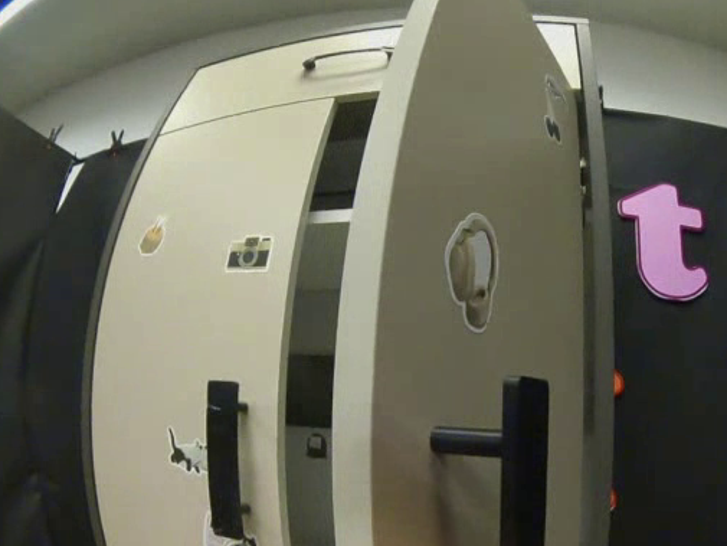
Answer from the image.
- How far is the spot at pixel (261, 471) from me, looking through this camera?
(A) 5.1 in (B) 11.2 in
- (B) 11.2 in
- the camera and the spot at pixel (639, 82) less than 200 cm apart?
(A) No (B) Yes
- (B) Yes
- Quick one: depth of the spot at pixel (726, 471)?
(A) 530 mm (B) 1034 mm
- (A) 530 mm
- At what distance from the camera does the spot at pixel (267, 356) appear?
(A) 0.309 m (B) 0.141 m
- (A) 0.309 m
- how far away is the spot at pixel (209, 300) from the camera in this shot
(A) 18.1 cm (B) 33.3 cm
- (B) 33.3 cm
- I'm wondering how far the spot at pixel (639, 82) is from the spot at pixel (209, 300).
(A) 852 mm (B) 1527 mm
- (B) 1527 mm
